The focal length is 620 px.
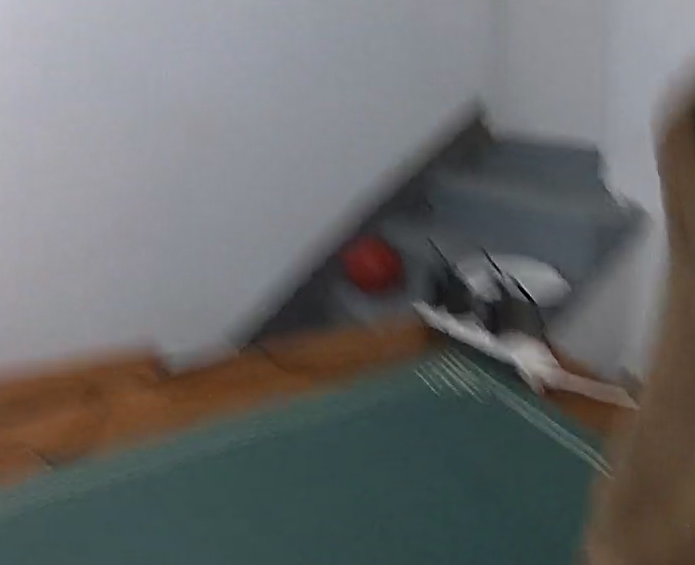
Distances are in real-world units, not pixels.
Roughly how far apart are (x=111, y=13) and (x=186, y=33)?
28.1 centimetres

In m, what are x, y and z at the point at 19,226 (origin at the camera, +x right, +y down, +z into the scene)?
(-1.134, -0.244, 1.903)

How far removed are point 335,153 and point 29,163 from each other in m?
1.11

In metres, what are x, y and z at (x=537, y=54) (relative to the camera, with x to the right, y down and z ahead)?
(0.657, -0.887, 2.145)

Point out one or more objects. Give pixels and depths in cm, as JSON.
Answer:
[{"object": "green mat", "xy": [304, 516], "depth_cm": 55.2}]

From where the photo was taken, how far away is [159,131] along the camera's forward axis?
2.02 m

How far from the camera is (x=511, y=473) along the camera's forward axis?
1.961 feet

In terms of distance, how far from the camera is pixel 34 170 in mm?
1883

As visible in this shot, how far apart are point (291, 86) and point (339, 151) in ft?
1.03

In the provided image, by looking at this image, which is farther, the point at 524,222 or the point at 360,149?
the point at 360,149

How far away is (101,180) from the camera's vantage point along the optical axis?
1.99 meters

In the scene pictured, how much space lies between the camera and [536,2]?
83.29 inches

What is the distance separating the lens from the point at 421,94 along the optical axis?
2333mm

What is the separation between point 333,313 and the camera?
2.37m

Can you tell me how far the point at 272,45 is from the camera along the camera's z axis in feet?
6.82

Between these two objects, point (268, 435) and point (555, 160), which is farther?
point (555, 160)

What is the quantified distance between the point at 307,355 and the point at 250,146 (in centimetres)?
139.6
